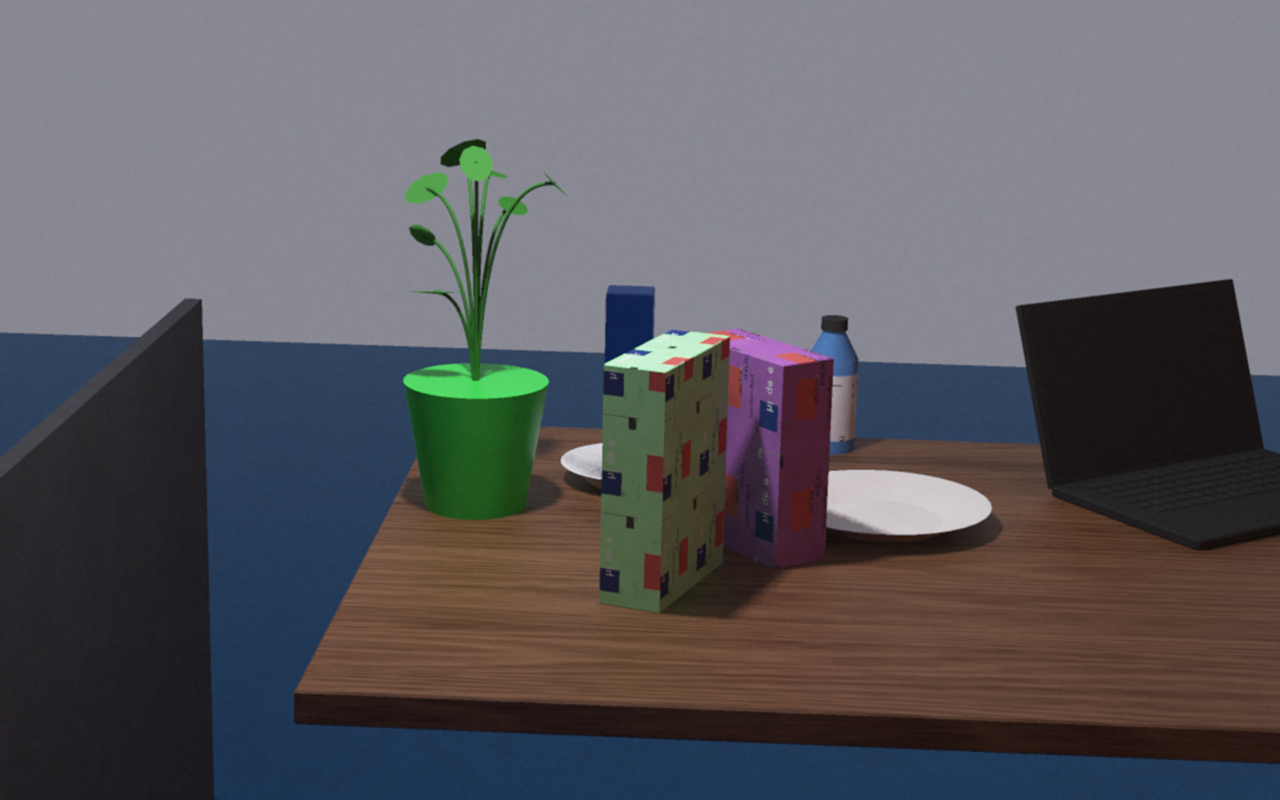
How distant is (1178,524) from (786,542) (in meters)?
0.425

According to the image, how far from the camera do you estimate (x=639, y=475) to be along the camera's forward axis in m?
2.047

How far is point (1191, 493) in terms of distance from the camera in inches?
95.78

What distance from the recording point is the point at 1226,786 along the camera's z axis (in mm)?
4039

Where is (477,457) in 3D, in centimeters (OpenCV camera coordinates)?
(-16.2, 5.7, 230.0)

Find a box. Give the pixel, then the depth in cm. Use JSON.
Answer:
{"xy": [777, 450], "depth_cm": 217.0}

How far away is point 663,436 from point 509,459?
323mm

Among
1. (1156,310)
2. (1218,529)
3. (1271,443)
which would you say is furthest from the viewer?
(1271,443)

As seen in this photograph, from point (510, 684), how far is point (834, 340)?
810mm

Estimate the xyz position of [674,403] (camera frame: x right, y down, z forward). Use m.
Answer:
(0.031, 0.003, 2.043)

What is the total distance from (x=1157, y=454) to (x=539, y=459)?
2.228 ft

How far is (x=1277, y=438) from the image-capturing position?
632.2cm

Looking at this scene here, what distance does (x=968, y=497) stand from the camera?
2.380m

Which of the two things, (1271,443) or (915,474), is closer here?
(915,474)

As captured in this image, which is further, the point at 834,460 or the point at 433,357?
the point at 433,357

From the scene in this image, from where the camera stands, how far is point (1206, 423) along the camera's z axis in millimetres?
2577

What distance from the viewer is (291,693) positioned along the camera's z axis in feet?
14.294

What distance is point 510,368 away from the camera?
2.397 metres
